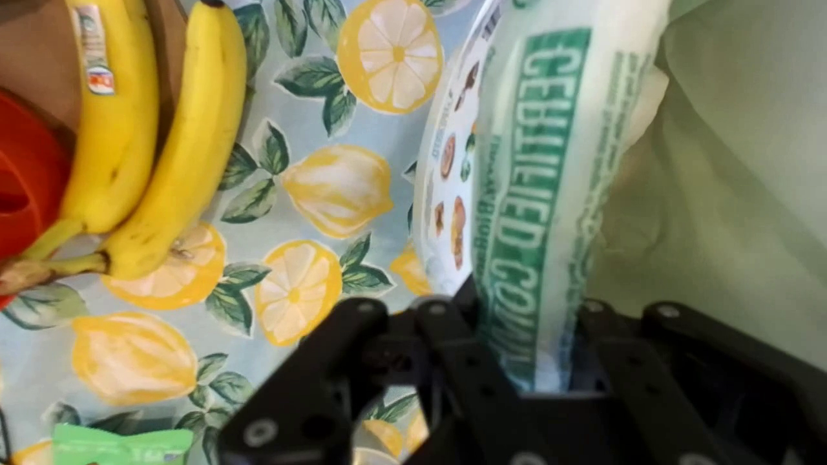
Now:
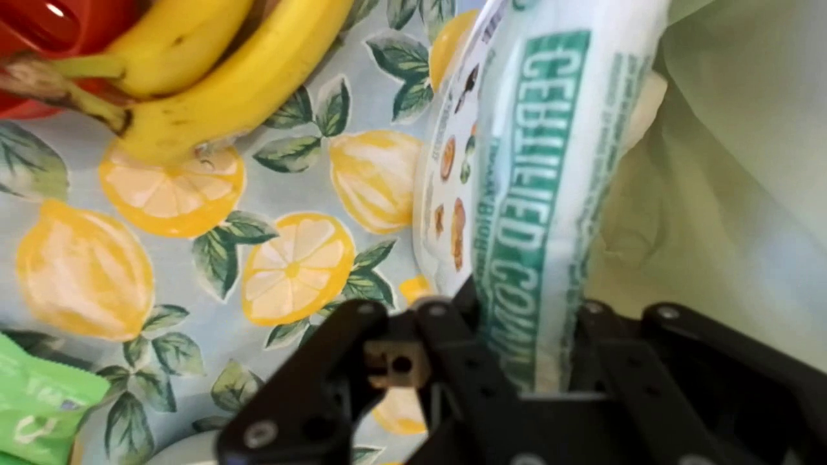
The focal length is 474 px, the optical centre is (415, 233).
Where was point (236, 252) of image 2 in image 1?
[243, 295]
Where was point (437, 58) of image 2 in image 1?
[346, 63]
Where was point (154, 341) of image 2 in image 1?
[210, 384]
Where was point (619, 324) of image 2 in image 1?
on the gripper
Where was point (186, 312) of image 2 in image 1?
[225, 355]
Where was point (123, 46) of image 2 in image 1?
[72, 201]
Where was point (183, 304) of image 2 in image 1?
[220, 350]
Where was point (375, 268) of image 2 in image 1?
[362, 262]
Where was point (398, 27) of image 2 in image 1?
[298, 53]
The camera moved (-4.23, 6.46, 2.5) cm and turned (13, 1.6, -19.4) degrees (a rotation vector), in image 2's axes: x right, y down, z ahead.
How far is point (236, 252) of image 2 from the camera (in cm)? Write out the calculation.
Same point in image 1: (243, 295)
Lens distortion: small
Corrected for the turn = (243, 295) rotated by (-13, -1.6, 19.4) degrees = (190, 341)
Disparity in y = 341 - 252 = 89 px
Pixels from centre = 341 - 233 = 108 px
Depth = (focal length * move down - pixels from centre * move ahead) / disparity = (474 * 6.46 - 108 * 2.5) / 89 = (3062.04 - 270) / 89 = 2792.04 / 89 = 31.4 cm
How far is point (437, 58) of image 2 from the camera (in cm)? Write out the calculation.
Same point in image 1: (346, 63)
Lens distortion: small
Corrected for the turn = (346, 63) rotated by (-13, -1.6, 19.4) degrees = (377, 160)
Disparity in y = 160 - 58 = 102 px
Pixels from centre = 160 - 233 = -73 px
Depth = (focal length * move down - pixels from centre * move ahead) / disparity = (474 * 6.46 - (-73) * 2.5) / 102 = (3062.04 - (-182.5)) / 102 = 3244.54 / 102 = 31.8 cm
